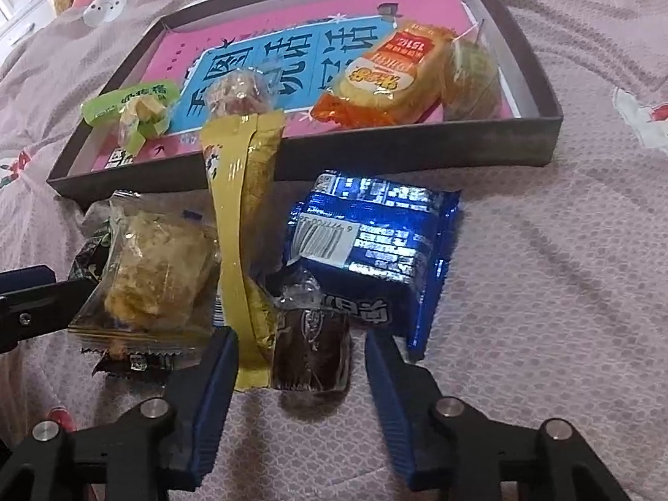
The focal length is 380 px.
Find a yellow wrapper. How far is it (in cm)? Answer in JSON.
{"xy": [238, 145], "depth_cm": 14.9}
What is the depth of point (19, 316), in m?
0.106
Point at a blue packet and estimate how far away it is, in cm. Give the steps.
Location: (374, 242)
Opposite edges: (285, 248), (444, 277)
Size in the image = √((444 − 285)² + (277 − 248)²) = 162 px
Actual size ≈ 6.1 cm
Depth = focal length × actual size / size in the image = 380 × 6.1 / 162 = 14.3 cm
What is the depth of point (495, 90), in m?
0.143
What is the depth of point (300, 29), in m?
0.272
